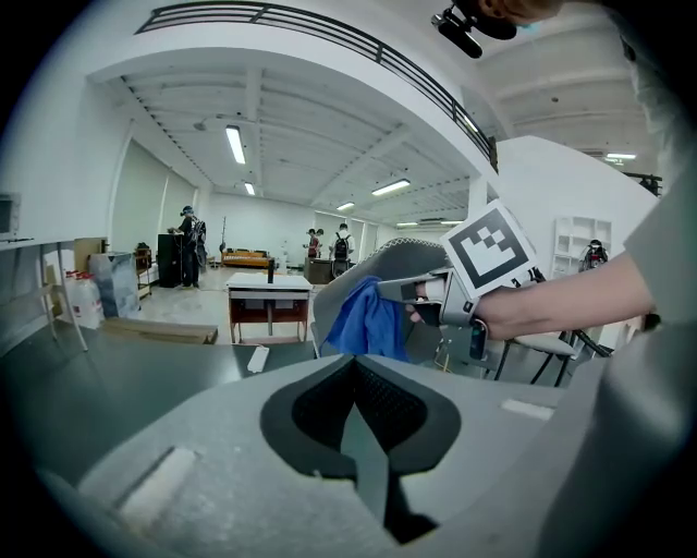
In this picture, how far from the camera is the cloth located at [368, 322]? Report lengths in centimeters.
It's about 24.0 cm away.
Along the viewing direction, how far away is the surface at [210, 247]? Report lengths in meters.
About 4.293 m.
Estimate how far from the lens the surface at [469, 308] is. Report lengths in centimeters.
It's 13.4 cm away.
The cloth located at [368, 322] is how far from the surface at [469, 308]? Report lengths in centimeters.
Looks like 14.2 cm.
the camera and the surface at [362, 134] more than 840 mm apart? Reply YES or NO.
YES
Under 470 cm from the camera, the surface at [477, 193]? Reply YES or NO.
YES
